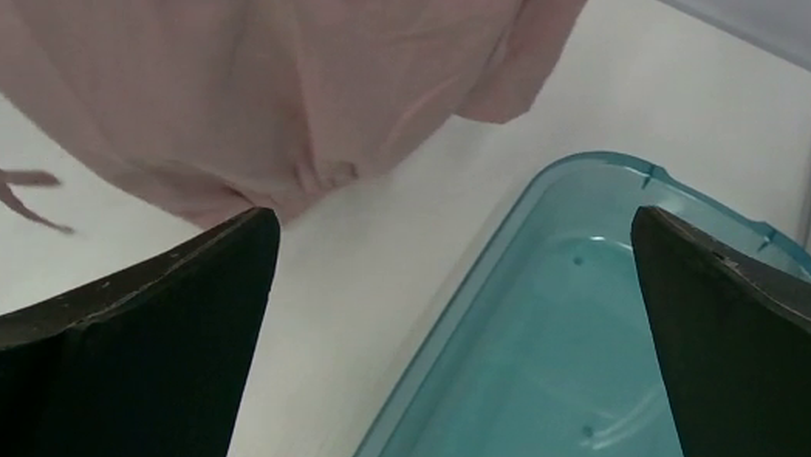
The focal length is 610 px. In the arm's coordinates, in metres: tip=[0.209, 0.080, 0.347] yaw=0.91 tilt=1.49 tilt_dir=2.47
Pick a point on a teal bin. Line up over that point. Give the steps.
Teal bin: pixel (528, 400)
Spot straight below the gripper: (406, 429)
Error right in the image ≈ 0.091 m
Error up in the image ≈ 0.030 m
Image right, in the arm's axes = (cos(yaw), sin(yaw)) = (cos(0.91), sin(0.91)) = (0.614, 0.790)
Image up, in the arm's axes = (-sin(yaw), cos(yaw)) = (-0.790, 0.614)
Move = error right × image right + error up × image up = 0.091 × (0.614, 0.790) + 0.030 × (-0.790, 0.614) = (0.032, 0.090) m
Target = tip + move = (0.209, 0.080) + (0.032, 0.090) = (0.241, 0.170) m
Distance to move = √(0.032² + 0.090²) = 0.096 m
Lined up already (within 0.02 m)? 0.096 ≥ 0.02, so no
